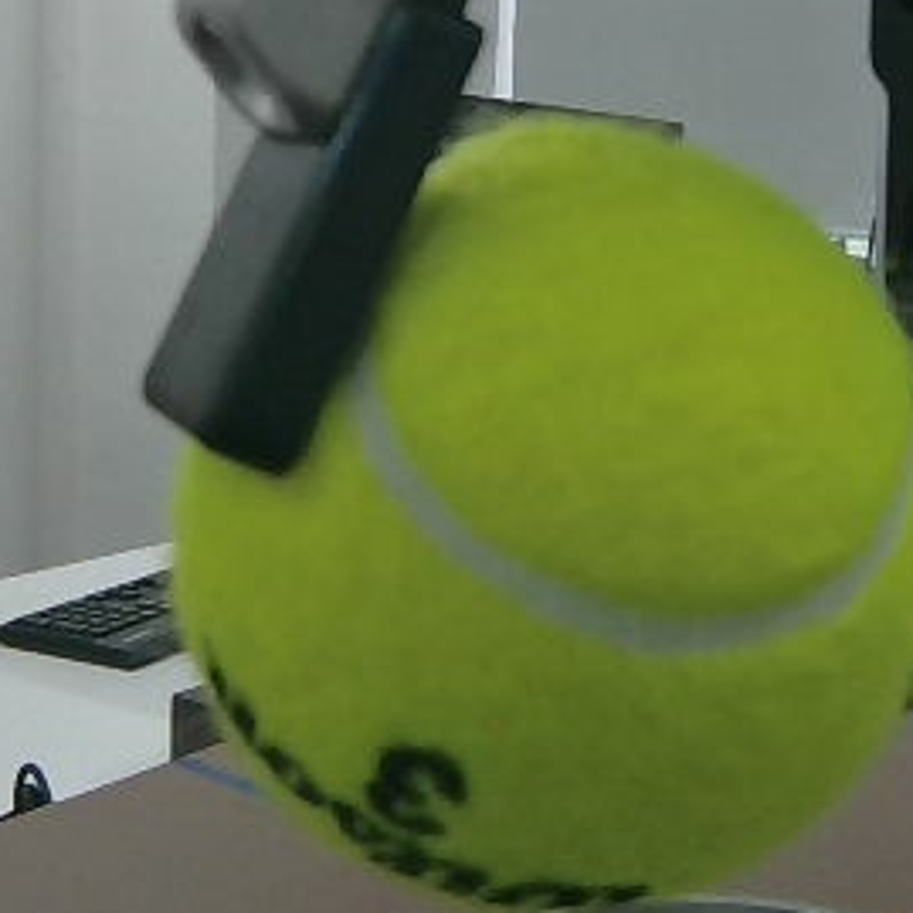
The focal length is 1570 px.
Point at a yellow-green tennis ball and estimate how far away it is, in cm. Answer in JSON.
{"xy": [575, 619], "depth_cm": 12.1}
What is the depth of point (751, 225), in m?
0.13
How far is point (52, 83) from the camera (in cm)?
258.9
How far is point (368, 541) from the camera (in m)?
0.12
